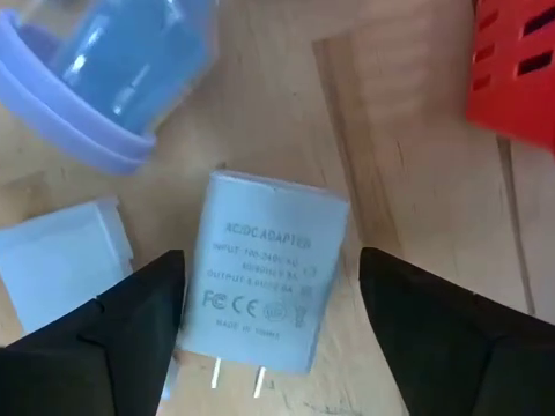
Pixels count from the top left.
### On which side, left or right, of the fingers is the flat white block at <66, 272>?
left

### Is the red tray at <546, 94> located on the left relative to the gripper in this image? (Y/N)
N

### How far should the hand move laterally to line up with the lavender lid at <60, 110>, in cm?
left: 4.6 centimeters

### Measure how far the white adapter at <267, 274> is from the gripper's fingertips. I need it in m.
0.015 meters

